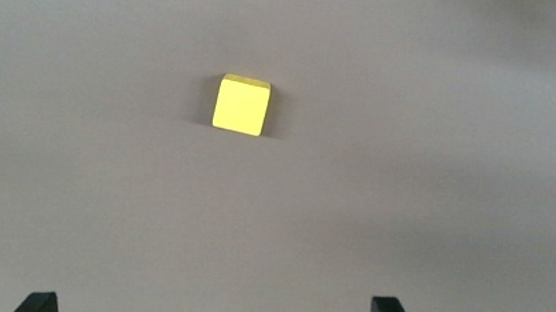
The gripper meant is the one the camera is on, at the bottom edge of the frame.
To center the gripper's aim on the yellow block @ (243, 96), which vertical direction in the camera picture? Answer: Move the hand up.
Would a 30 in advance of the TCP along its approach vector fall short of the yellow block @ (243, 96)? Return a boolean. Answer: False
